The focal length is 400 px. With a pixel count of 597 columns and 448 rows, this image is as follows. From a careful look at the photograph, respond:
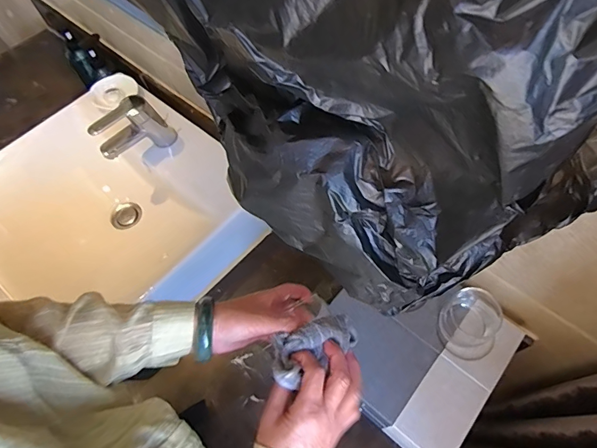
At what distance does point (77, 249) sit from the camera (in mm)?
782

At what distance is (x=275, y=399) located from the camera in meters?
0.40

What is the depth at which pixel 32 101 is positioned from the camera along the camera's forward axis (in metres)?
0.99

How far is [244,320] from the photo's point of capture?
0.43 m

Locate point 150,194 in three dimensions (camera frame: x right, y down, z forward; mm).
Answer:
(-293, -59, 819)

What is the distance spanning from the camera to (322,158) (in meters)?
0.18

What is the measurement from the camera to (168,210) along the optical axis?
78.8 centimetres

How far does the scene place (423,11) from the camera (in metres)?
0.11

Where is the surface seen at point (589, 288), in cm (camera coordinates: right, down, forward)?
(33.0, 7.3, 44.3)

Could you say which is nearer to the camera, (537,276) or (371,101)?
(371,101)

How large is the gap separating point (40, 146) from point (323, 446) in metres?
0.75

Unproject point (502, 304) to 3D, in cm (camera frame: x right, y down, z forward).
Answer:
(29.9, 11.7, 58.1)

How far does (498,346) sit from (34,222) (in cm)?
82.1

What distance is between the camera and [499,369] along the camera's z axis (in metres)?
0.54

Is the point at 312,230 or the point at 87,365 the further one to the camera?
the point at 87,365

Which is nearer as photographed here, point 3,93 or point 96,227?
point 96,227

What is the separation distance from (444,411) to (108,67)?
92.2 centimetres

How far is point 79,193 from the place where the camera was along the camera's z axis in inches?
31.69

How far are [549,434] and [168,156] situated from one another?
738 millimetres

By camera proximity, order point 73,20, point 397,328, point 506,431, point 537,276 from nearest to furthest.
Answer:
point 537,276
point 397,328
point 506,431
point 73,20

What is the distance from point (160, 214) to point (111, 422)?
1.513 feet

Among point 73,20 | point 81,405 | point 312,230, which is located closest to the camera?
point 312,230
